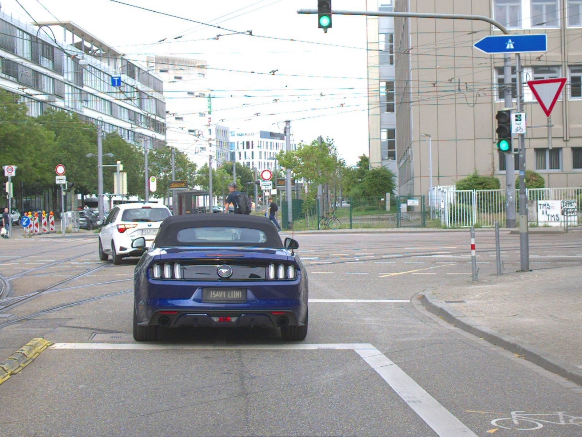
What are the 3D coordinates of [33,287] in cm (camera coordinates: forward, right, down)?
(2209, -457, 121)

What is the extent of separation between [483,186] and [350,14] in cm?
4535

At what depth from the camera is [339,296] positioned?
1972 centimetres

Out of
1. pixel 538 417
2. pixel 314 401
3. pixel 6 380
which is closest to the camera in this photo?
pixel 538 417

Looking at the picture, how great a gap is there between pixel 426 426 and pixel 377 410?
0.67 m

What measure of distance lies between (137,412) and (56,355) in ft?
11.3

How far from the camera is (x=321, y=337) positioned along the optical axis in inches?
562

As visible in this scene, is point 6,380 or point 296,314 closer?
point 6,380

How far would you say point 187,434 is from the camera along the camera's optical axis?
8.30 m

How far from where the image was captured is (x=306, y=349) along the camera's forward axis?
1307 centimetres

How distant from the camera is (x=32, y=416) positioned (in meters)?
8.97

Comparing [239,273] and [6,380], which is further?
[239,273]

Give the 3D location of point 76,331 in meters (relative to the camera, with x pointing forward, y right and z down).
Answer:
(14.66, -2.52, 1.32)

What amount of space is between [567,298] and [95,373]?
8408 mm

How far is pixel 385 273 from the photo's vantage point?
25.4 meters

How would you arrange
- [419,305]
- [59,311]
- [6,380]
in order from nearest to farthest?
1. [6,380]
2. [59,311]
3. [419,305]

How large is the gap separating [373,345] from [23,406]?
4980 millimetres

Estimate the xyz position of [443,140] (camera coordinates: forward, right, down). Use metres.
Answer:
(74.63, 9.09, -4.66)

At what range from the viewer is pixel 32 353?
1172 centimetres

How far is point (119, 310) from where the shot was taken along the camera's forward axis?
17426 mm

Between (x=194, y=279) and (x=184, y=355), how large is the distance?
77cm

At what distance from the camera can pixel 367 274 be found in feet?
82.4

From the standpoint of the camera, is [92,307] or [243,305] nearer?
[243,305]
